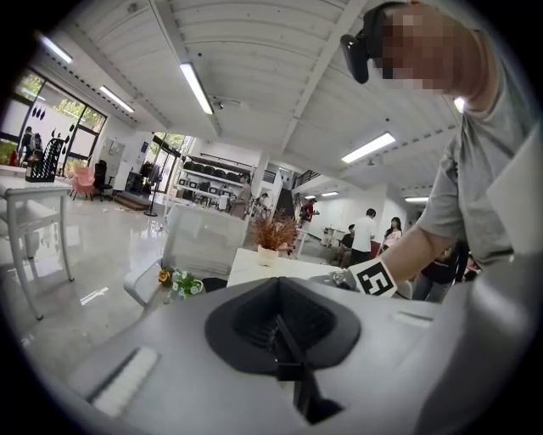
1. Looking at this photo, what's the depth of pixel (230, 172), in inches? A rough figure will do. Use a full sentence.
In this image, the depth of pixel (230, 172) is roughly 123 in.
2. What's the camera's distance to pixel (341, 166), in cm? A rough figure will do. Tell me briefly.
The distance between the lens and pixel (341, 166) is 339 cm.
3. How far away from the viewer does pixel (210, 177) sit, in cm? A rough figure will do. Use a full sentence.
In this image, the depth of pixel (210, 177) is roughly 297 cm.
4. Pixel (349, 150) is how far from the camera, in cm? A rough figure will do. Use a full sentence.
Relative to the camera, pixel (349, 150) sits at a depth of 255 cm.
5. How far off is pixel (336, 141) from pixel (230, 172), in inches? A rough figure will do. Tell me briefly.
From pixel (230, 172) to pixel (336, 141) it is 104 in.
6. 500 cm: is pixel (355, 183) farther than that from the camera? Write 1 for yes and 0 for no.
0
